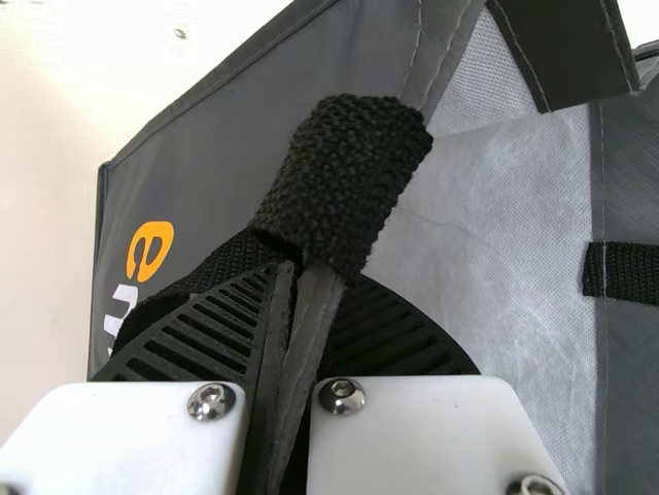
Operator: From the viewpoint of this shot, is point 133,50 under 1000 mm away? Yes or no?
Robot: Yes
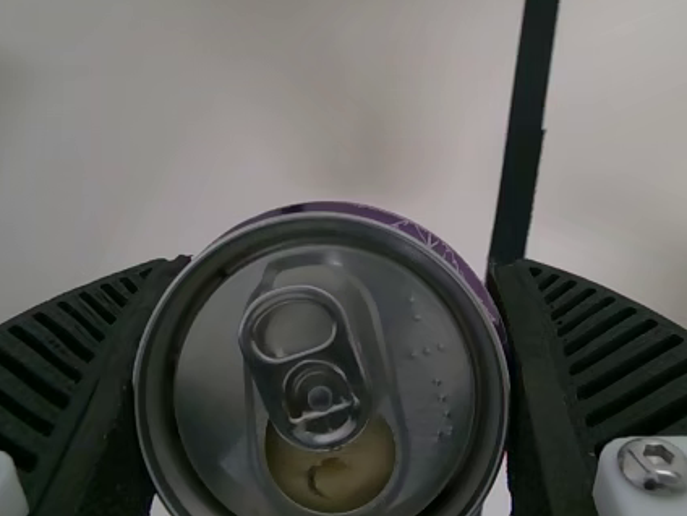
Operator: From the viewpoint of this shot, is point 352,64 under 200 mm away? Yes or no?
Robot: No
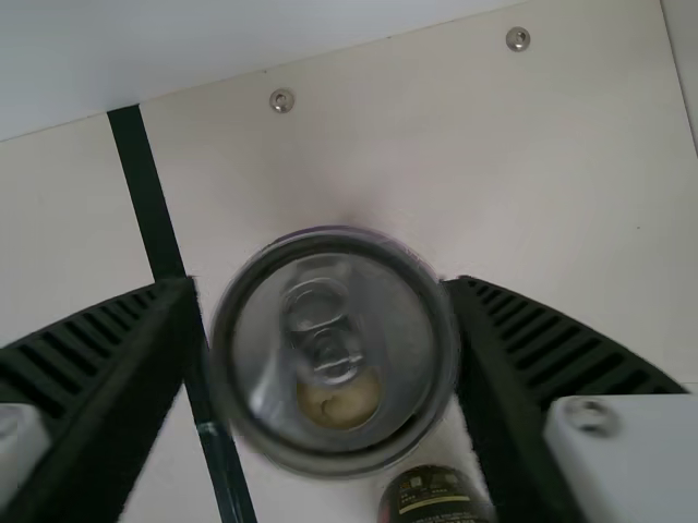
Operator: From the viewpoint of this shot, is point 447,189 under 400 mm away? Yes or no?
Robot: Yes
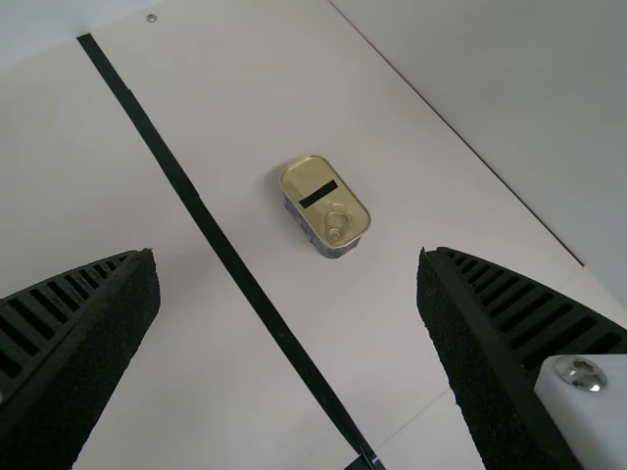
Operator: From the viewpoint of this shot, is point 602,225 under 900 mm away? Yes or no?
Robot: Yes
